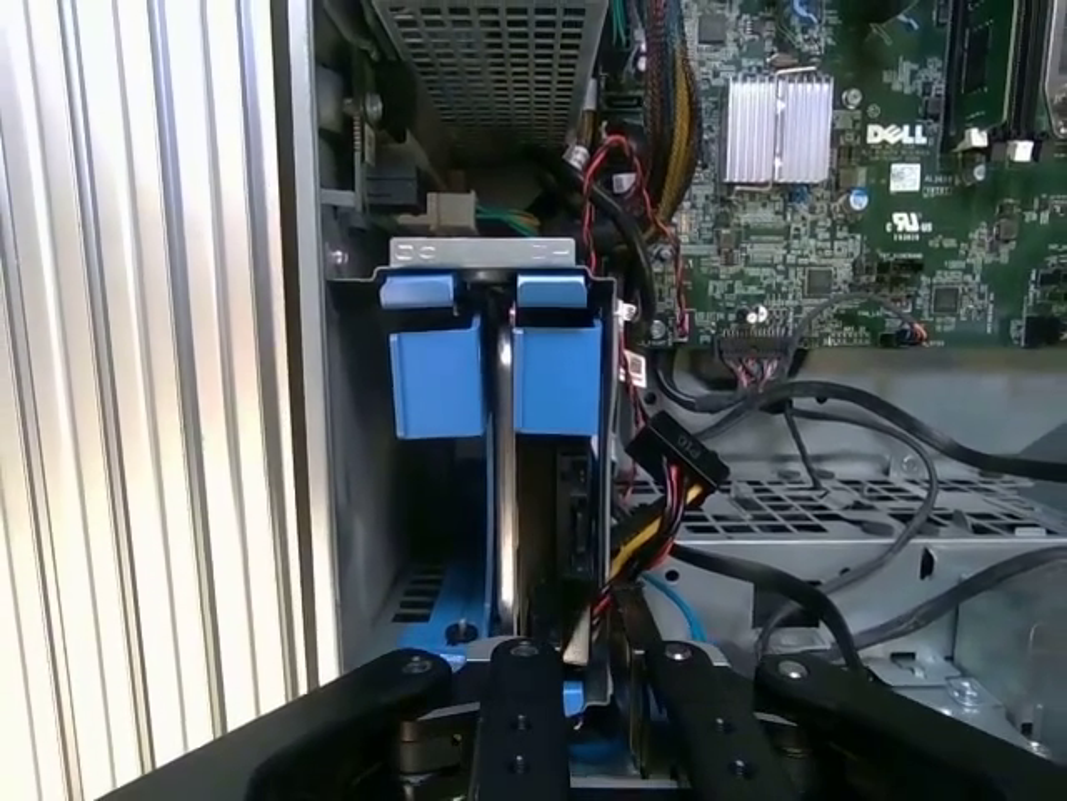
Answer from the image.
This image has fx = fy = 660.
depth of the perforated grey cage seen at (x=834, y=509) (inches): 10.3
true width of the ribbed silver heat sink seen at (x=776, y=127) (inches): 1.8
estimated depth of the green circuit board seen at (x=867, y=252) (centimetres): 29.1
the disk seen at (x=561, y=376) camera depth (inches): 6.3
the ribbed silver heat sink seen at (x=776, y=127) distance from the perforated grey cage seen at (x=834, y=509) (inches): 6.3
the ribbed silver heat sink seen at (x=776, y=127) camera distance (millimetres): 277
